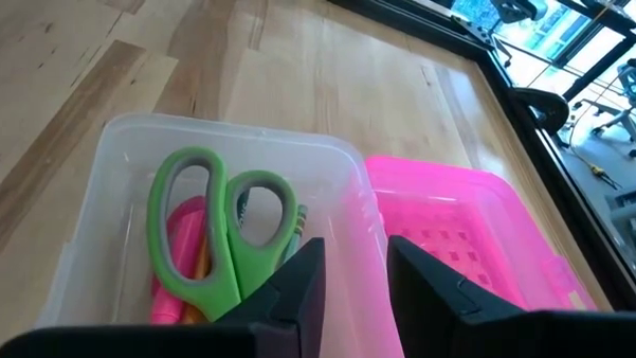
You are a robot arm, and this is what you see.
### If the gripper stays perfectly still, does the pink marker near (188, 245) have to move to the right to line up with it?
Yep

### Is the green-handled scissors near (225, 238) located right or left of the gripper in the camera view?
left

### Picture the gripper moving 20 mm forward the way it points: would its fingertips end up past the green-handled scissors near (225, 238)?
Nope

